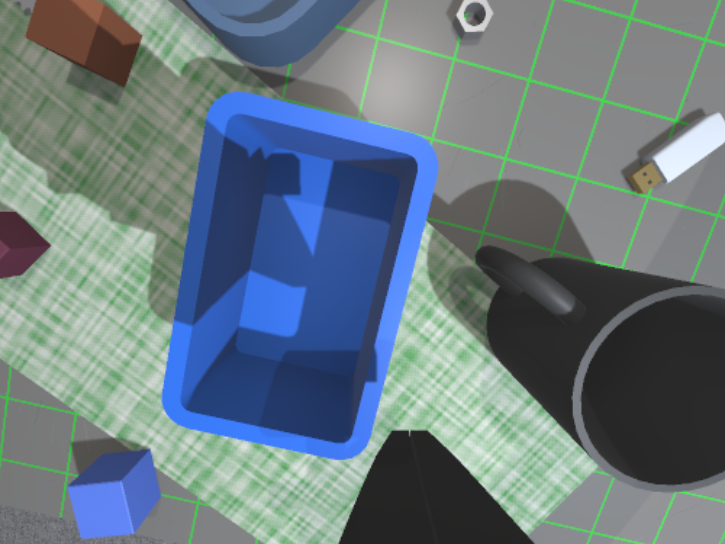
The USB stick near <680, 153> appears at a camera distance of 0.187 m.
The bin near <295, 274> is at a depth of 0.203 m.
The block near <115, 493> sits 0.195 m from the camera.
